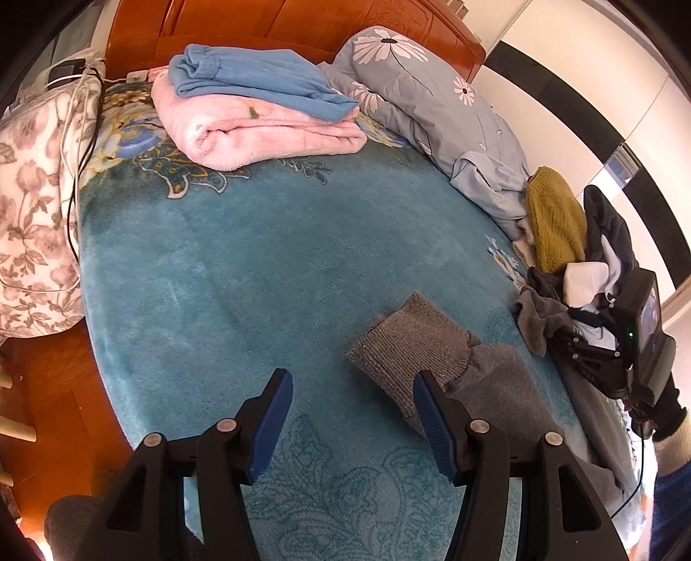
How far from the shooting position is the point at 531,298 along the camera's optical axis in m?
0.326

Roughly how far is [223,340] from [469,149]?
2.001 feet

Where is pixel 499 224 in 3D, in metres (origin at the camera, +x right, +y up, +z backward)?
(0.323, 0.170, -0.486)

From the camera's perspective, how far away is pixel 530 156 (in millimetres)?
1237

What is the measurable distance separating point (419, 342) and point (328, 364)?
0.060 metres

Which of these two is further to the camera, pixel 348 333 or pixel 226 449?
pixel 348 333

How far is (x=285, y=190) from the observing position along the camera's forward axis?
24.6 centimetres

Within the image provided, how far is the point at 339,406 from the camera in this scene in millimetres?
153

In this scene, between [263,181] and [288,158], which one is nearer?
[263,181]

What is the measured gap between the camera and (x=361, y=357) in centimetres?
14.8

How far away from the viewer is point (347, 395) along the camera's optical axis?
0.524ft

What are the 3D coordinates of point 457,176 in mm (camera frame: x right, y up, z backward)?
(230, 270, -484)

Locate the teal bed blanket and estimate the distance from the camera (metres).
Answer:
[225, 268], 0.171 metres

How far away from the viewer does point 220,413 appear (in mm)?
123

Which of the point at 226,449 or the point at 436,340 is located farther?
the point at 436,340

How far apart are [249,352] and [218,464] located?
97 mm

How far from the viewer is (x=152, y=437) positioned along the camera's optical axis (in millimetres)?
60

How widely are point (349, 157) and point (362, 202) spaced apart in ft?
0.406
